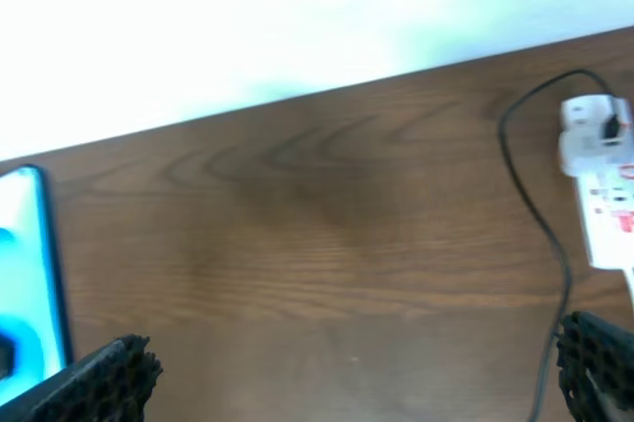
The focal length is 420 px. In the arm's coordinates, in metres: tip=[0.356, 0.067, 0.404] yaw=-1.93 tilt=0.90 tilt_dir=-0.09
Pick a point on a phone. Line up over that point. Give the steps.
Phone: pixel (0, 266)
Going straight down, the gripper lands at: (465, 389)
Offset right in the image ≈ -0.206 m
Offset up in the image ≈ 0.053 m
Image right, in the arm's axes = (cos(yaw), sin(yaw)) = (cos(-1.93), sin(-1.93)) = (-0.352, -0.936)
Image up, in the arm's axes = (-sin(yaw), cos(yaw)) = (0.936, -0.352)
Move = offset right * image right + offset up * image up = -0.206 * (-0.352, -0.936) + 0.053 * (0.936, -0.352) = (0.122, 0.174) m
Goal = tip + move = (0.356, 0.067) + (0.122, 0.174) = (0.478, 0.241) m
Distance to move = sqrt(0.122^2 + 0.174^2) = 0.213 m
Already lined up (within 0.02 m)? 0.213 >= 0.02, so no
